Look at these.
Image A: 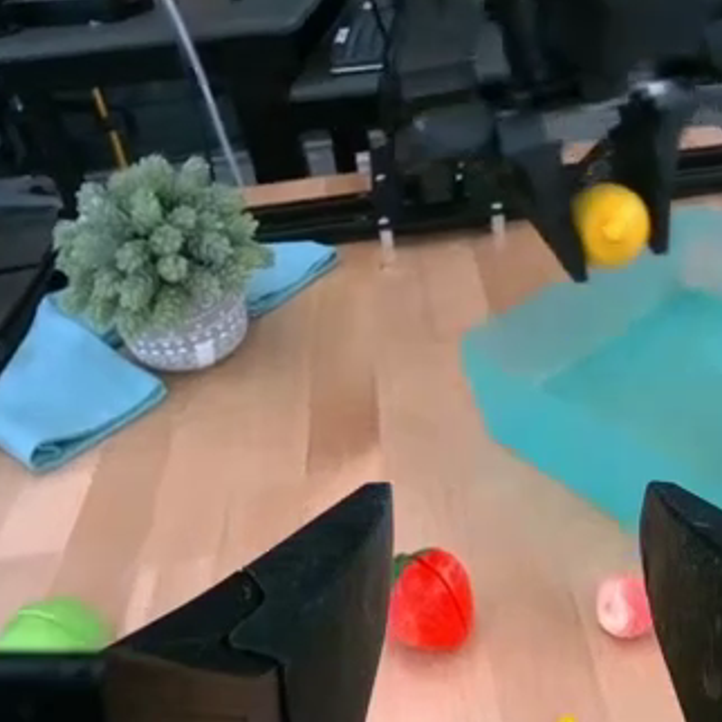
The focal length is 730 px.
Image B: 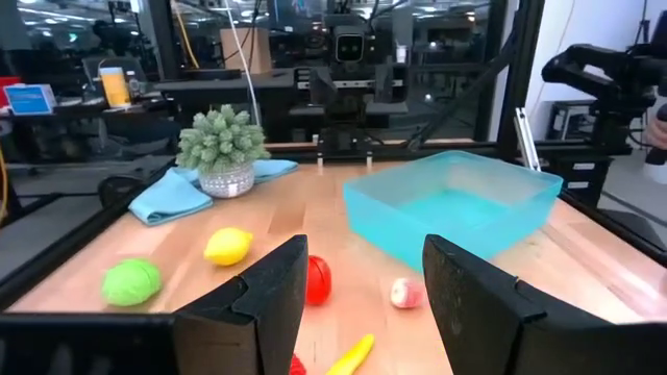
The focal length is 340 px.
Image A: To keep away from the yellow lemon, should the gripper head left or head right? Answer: Left
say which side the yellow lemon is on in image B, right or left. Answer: Left
